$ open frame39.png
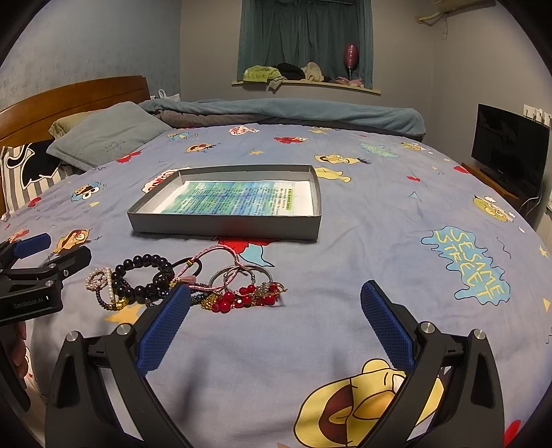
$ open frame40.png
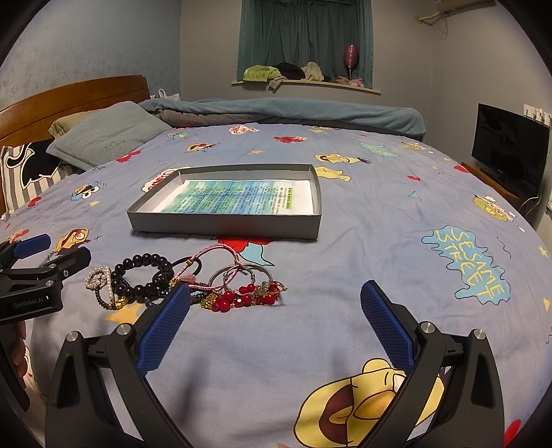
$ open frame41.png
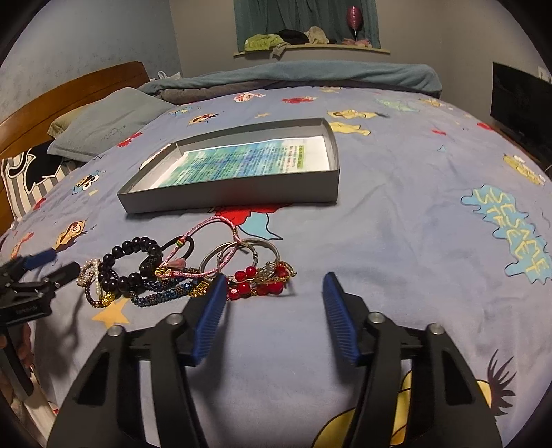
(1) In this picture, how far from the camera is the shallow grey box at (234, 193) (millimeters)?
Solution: 213 millimetres
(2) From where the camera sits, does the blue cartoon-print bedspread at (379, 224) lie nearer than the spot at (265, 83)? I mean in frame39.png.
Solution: yes
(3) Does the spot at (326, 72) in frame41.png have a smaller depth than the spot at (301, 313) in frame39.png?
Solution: no
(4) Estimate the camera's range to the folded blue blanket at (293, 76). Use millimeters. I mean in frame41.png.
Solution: 909 millimetres
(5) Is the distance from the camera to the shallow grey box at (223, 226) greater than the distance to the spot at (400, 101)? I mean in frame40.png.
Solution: no
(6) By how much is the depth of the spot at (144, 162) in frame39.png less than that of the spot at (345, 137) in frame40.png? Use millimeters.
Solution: 213 millimetres
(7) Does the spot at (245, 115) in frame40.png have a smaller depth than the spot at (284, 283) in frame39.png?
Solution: no
